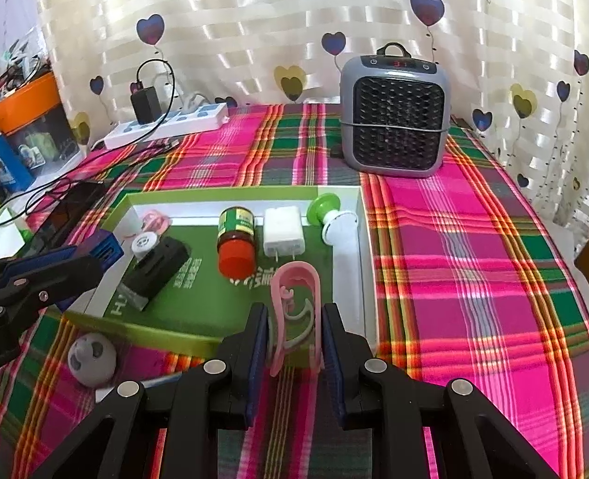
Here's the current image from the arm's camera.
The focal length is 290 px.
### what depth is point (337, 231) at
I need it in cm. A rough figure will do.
~23 centimetres

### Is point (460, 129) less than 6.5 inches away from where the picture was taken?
no

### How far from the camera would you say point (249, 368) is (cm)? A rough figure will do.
~8 centimetres

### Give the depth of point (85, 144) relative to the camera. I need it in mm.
~474 millimetres

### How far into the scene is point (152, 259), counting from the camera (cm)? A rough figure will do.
~21 centimetres

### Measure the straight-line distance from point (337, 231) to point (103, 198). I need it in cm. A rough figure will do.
~32 centimetres

